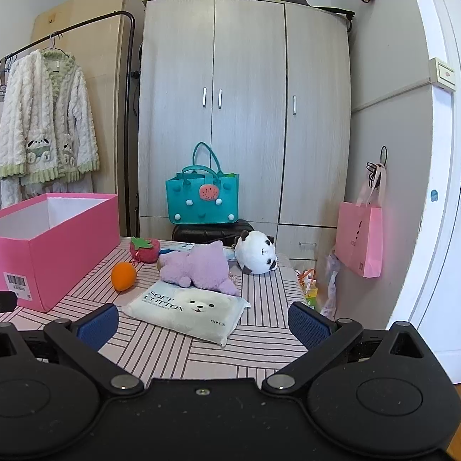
[request] Ignoring the half of the frame that the pink box seen at [34, 248] is in, which half remains to look at, left or right? Answer in JSON.
[reply] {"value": "right"}
[request] To set a cup down as far from the pink box seen at [34, 248] as possible, which side of the image should it go on, left or right? Answer in JSON.
[reply] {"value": "right"}
